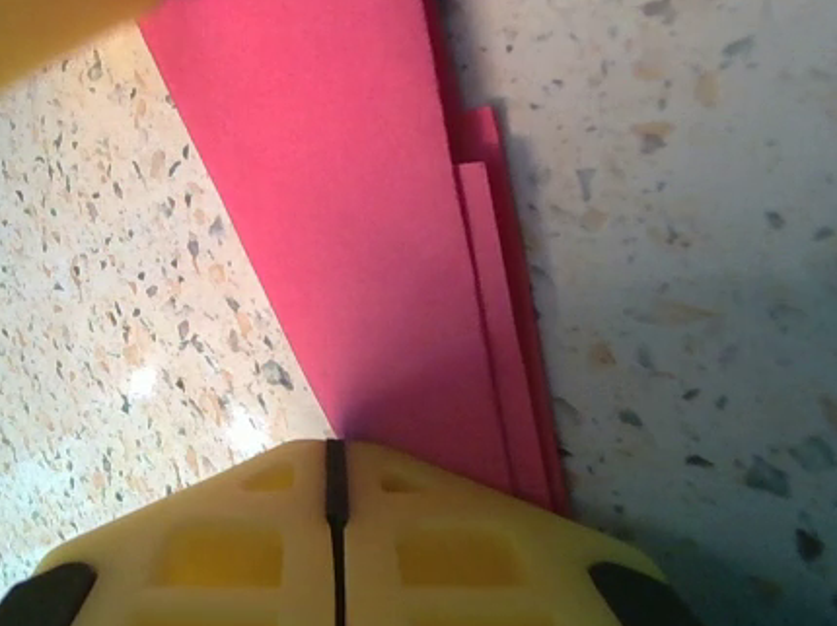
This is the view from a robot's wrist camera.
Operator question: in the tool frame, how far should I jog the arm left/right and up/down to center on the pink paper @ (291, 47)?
0.6 cm to the left, then 5.0 cm up.
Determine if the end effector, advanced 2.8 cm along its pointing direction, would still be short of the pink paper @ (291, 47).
No.
